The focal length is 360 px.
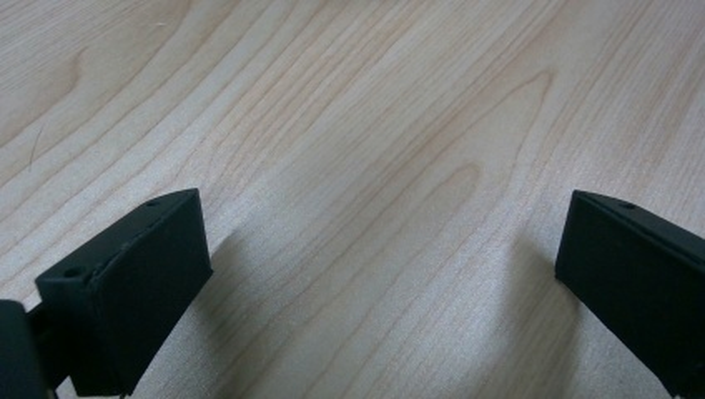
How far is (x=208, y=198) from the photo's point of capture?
4.14 inches

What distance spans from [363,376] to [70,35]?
0.153 metres

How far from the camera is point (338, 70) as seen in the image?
12.5 centimetres

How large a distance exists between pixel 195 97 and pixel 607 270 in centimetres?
12.4

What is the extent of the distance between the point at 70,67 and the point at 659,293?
0.576 ft

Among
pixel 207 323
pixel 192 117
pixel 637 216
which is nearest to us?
pixel 637 216

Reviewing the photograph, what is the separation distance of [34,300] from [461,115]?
132 mm

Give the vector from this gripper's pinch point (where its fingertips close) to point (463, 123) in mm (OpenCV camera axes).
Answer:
(26, -32, 3)

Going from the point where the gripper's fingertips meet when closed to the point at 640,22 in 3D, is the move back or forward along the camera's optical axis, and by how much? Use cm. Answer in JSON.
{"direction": "forward", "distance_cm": 2.2}

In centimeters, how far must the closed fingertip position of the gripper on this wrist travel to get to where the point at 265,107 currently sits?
5.4

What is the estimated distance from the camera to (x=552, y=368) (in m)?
0.088

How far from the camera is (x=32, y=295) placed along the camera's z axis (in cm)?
9.4

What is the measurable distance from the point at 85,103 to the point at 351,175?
92 mm

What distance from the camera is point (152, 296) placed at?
0.065 meters

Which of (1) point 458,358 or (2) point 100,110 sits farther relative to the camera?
(2) point 100,110

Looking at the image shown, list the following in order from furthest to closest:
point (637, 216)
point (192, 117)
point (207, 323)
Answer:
1. point (192, 117)
2. point (207, 323)
3. point (637, 216)

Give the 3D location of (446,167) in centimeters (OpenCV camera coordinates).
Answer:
(2.9, -1.0, 11.0)

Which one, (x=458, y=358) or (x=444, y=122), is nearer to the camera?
(x=458, y=358)

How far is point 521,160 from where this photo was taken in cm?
11.1

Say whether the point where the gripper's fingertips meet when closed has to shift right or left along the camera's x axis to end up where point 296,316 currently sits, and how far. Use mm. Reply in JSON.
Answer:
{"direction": "left", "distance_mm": 24}

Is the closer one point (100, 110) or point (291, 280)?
point (291, 280)

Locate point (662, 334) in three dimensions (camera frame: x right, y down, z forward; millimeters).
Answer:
(56, 24, 64)

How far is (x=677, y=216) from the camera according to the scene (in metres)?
0.104

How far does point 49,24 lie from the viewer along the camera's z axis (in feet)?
0.434

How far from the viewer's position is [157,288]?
0.066 m

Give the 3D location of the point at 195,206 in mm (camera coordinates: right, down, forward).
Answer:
(-35, 2, 79)
